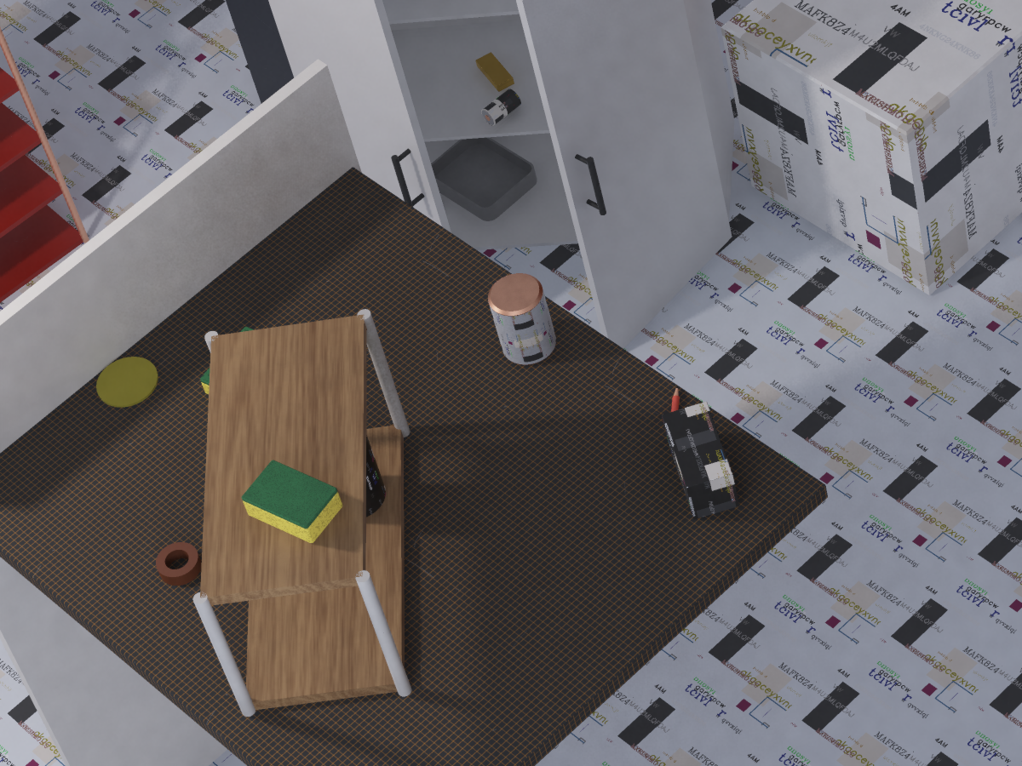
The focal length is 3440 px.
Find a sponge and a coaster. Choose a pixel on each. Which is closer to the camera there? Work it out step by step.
Sponge: pixel (292, 501), depth ≈ 416.4 cm
Coaster: pixel (127, 381), depth ≈ 471.5 cm
Depths: 416.4 < 471.5
Closer: sponge
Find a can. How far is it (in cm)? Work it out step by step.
Pixel: (522, 318)
Edge pixels: (509, 275), (534, 363)
Size in the image = √((534 - 509)² + (363 - 275)²) = 91 px
Physical size ≈ 12.5 cm
Distance = focal length × physical size / size in the image = 3440 × 12.5 / 91 = 472.5 cm
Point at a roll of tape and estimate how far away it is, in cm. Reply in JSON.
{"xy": [174, 555], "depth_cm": 449.5}
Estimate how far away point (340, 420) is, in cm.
428.1
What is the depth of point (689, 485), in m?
4.336
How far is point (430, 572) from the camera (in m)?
4.411
